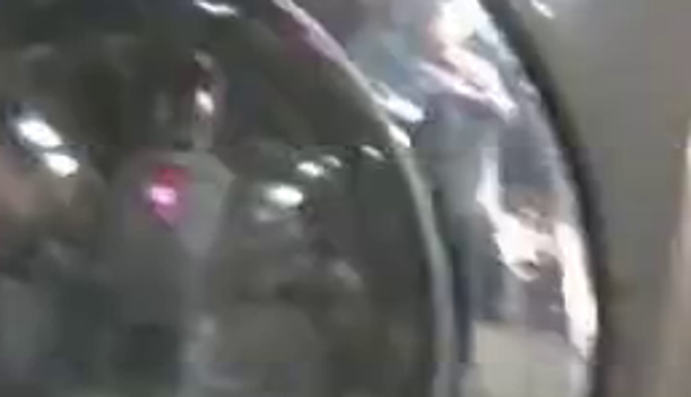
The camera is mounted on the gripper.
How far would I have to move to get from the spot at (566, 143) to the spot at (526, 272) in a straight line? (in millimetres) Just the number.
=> 61
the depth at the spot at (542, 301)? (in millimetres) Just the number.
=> 429
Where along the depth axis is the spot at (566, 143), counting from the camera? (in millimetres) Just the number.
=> 428
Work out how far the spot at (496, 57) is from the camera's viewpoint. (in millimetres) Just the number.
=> 427
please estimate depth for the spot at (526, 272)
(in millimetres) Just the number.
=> 429
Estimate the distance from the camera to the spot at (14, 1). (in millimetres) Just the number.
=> 478
